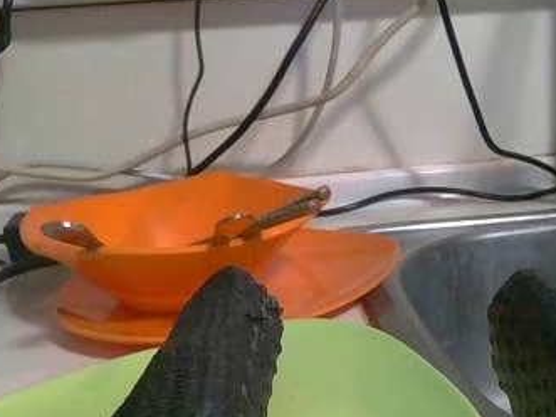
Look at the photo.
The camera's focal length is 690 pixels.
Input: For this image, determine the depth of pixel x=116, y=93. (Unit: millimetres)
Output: Roughly 605 millimetres
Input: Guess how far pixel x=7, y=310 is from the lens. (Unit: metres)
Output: Roughly 0.461 metres
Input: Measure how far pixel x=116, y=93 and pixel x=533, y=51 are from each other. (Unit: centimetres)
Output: Roughly 37.9 centimetres
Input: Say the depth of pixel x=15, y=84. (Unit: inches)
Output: Roughly 23.7 inches
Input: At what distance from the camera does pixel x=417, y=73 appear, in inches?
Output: Roughly 24.5 inches
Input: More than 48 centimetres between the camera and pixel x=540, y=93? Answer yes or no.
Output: Yes
